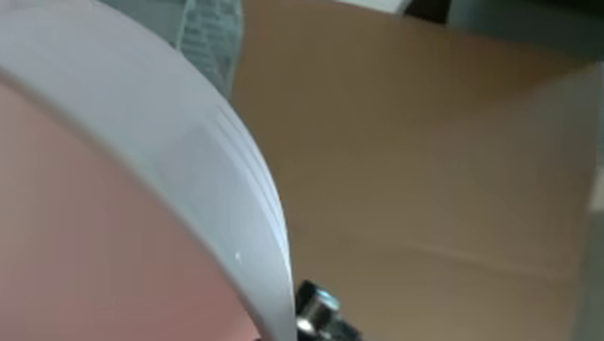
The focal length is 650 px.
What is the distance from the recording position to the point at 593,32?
3.964 feet

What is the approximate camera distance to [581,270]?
118.2 cm

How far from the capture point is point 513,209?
3.854 feet

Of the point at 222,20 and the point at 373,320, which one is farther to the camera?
the point at 373,320

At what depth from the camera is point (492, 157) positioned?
1.175 metres

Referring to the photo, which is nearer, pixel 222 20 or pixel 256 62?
pixel 222 20

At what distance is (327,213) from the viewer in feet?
3.750

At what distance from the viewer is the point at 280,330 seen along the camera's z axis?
0.080 metres

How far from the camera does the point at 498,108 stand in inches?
46.50

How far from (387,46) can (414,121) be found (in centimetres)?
14.6

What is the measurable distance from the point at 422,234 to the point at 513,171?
0.205 m

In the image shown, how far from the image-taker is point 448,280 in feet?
3.792

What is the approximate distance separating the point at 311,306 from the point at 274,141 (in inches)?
23.56

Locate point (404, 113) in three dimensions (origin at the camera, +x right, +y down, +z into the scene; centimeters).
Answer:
(18.5, -10.2, 116.3)

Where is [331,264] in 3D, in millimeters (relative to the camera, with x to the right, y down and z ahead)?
(51, 164, 1140)

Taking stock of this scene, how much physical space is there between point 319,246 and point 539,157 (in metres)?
0.434

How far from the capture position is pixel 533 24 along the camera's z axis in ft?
3.923

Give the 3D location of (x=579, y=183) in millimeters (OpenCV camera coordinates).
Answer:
(506, 23, 1190)

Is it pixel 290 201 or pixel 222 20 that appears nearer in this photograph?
pixel 222 20

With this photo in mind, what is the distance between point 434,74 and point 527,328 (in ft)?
1.585

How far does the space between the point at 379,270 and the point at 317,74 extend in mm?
365
